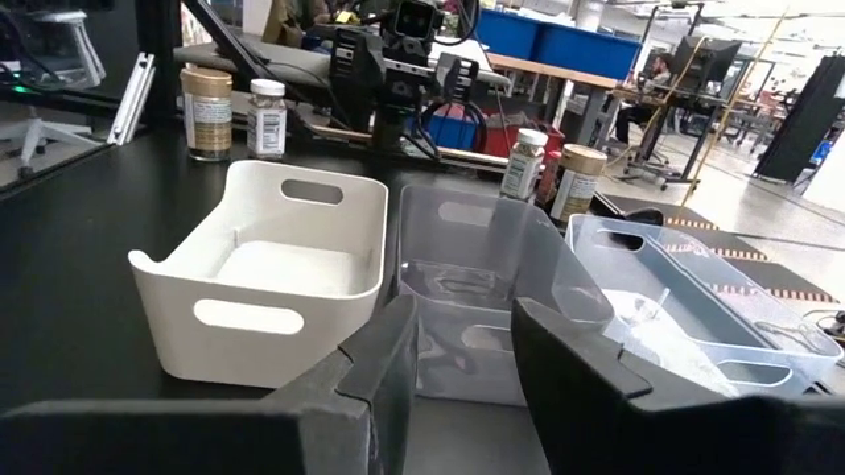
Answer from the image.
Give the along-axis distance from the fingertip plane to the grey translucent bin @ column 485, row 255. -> 32.1 centimeters
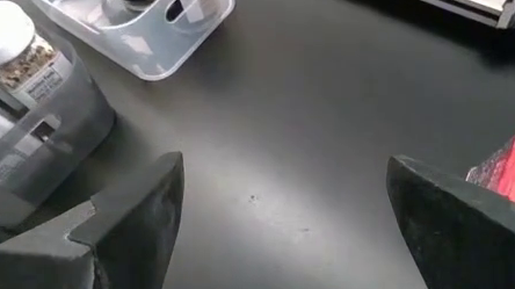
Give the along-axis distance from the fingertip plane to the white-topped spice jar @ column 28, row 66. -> 14.6 centimeters
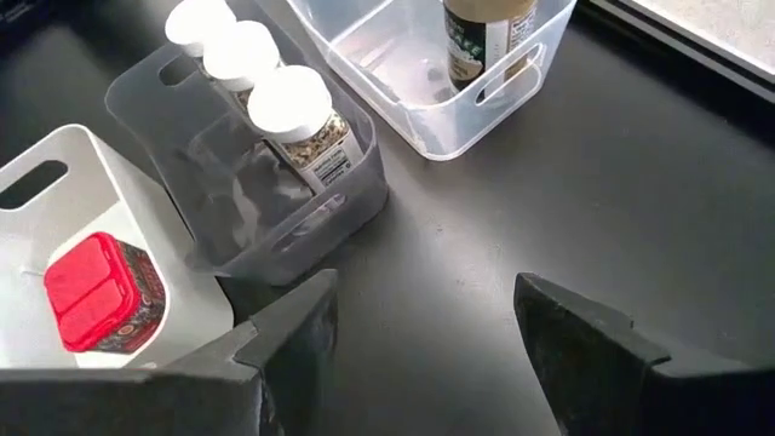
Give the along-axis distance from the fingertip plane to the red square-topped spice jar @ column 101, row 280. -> 11.3 centimeters
